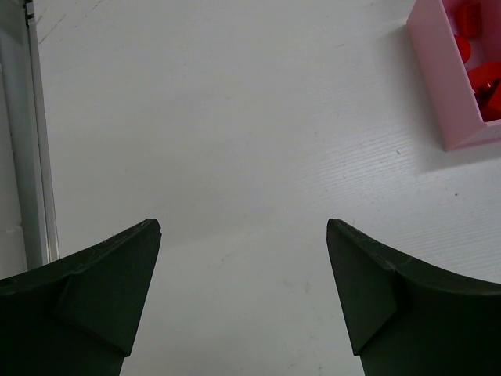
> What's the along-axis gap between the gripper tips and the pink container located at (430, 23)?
Approximately 24.7 cm.
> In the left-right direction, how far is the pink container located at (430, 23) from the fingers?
Just about 18.9 cm right.
